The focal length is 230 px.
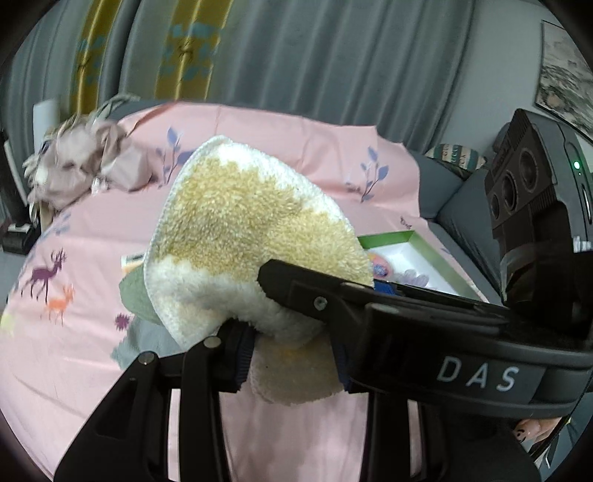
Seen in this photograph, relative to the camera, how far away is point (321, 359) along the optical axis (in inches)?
3.92

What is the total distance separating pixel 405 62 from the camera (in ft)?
2.82

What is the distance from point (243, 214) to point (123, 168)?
0.52 meters

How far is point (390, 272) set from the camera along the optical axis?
27.1cm

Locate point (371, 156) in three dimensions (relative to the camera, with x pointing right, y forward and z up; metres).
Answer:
(0.232, 0.654, 0.272)

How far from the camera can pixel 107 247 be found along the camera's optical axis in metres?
0.29

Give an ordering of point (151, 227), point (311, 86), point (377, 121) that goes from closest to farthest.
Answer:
1. point (151, 227)
2. point (311, 86)
3. point (377, 121)

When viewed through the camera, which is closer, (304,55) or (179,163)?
(179,163)

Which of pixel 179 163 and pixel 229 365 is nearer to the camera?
pixel 229 365

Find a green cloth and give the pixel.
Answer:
(133, 293)

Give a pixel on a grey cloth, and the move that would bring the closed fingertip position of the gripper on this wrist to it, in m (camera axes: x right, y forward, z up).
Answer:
(148, 341), offset (-0.175, 0.077, -0.082)

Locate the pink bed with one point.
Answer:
[74,363]

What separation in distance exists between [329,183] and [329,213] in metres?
0.57

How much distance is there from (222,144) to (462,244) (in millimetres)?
923

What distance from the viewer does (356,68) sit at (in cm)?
84.4

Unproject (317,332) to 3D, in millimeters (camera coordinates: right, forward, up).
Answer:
(9, 101, -42)

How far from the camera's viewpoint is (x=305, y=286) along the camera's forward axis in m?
0.08

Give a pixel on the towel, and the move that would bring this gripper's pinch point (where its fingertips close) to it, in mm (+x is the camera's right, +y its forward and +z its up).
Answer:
(237,237), offset (-25, -35, 37)

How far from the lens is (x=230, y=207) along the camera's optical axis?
0.09 meters

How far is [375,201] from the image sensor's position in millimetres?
719

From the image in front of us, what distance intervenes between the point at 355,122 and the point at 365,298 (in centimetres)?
123.0
